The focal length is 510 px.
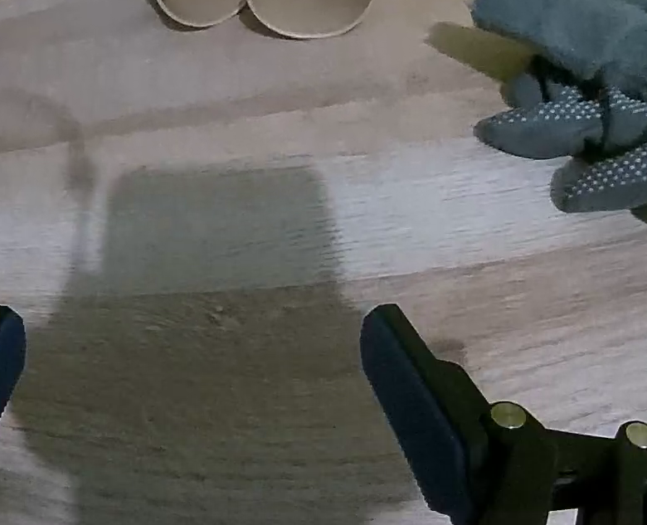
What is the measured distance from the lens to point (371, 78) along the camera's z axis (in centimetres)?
24.5

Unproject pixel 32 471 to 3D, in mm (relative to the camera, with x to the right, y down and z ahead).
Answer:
(-95, 79, 149)

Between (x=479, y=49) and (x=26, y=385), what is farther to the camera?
(x=479, y=49)

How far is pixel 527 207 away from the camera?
0.638ft

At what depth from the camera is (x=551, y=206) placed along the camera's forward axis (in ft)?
0.635

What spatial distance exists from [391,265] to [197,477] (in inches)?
3.87

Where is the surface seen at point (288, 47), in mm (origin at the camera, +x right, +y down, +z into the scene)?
(-16, -118, 265)

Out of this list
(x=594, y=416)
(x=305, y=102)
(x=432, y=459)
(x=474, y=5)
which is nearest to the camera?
(x=432, y=459)

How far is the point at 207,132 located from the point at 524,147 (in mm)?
147

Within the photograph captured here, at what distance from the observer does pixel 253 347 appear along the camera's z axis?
6.85 inches

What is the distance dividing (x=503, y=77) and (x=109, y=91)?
0.216 m

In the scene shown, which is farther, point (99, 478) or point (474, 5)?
point (474, 5)

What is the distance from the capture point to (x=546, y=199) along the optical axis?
195 mm

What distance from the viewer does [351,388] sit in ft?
0.538

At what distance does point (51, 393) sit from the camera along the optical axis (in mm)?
165

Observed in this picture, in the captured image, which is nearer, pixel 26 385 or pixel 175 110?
pixel 26 385

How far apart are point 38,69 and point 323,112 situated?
0.203m

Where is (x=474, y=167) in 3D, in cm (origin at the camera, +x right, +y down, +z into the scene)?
(6.5, -3.7, 20.8)

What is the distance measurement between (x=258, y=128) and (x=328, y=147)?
36 millimetres

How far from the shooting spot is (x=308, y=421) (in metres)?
0.159

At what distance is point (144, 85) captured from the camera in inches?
10.22

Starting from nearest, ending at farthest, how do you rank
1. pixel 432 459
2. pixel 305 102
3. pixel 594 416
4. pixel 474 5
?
pixel 432 459 → pixel 594 416 → pixel 474 5 → pixel 305 102

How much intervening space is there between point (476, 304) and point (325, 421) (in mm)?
65
